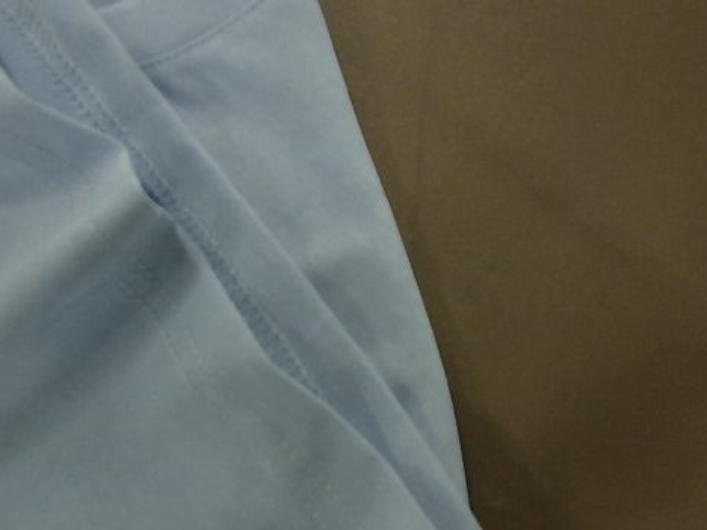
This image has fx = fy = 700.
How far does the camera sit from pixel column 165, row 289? About 16.0 centimetres.
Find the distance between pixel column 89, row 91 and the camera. About 16.5 centimetres.
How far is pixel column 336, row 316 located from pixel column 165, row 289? About 4.0 centimetres.
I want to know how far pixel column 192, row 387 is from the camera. About 15.8 centimetres.
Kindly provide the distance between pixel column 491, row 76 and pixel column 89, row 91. About 9.6 centimetres.
